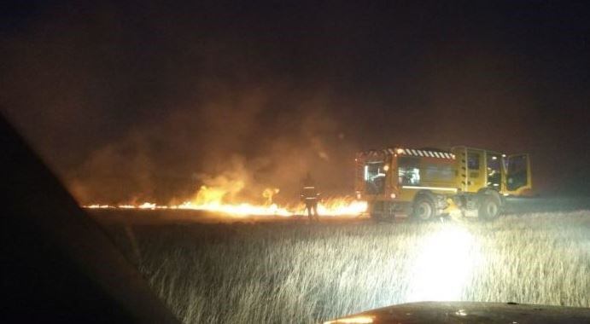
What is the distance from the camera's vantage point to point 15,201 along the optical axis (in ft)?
7.04

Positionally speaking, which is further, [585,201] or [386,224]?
[585,201]

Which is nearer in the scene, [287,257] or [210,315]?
[210,315]

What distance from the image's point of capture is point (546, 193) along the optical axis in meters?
70.8

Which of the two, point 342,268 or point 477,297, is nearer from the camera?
point 477,297

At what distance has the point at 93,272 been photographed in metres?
2.46

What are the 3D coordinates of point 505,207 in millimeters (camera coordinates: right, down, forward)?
(9821, 2127, 25969)

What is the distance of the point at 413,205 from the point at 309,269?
54.3ft

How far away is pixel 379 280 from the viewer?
8031mm

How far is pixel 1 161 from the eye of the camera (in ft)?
6.95

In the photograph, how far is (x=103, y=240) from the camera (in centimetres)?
271

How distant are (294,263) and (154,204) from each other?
112 feet

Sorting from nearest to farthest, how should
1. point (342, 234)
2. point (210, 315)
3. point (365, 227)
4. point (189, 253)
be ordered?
1. point (210, 315)
2. point (189, 253)
3. point (342, 234)
4. point (365, 227)

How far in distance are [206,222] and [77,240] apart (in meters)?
20.4

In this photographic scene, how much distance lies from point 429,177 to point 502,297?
59.6 feet

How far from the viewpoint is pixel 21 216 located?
2143mm

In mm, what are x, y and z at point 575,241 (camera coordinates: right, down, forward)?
(7176, 2046, 14289)

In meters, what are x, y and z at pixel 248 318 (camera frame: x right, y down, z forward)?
(-0.53, 1.79, 6.36)

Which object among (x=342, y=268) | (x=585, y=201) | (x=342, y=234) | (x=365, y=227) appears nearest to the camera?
(x=342, y=268)

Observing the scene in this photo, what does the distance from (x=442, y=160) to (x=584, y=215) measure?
23.2 ft

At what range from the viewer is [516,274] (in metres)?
8.70

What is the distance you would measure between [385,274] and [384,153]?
16.8 m

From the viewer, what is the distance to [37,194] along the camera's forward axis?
7.35 feet
